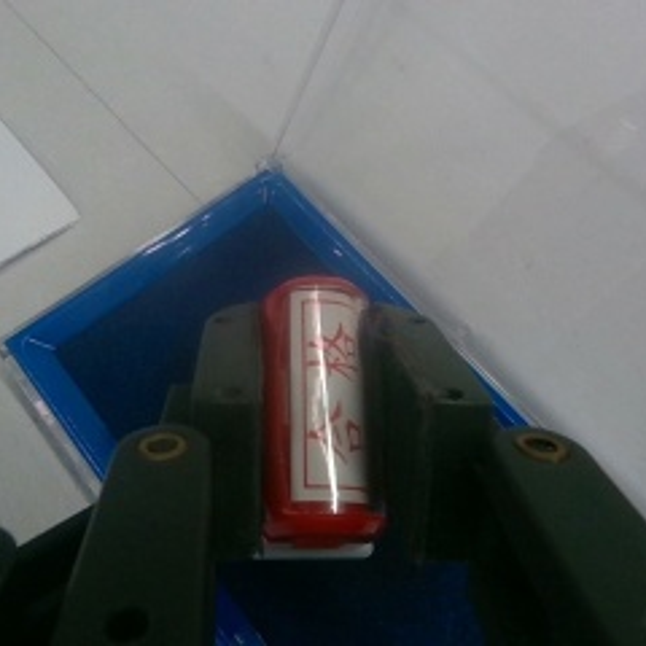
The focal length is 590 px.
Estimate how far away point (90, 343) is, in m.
0.14
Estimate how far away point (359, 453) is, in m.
0.09
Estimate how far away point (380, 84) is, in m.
0.20
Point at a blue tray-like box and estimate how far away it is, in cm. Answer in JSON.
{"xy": [98, 356], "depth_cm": 13.8}
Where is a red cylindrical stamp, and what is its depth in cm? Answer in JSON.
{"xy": [316, 477], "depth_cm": 8.2}
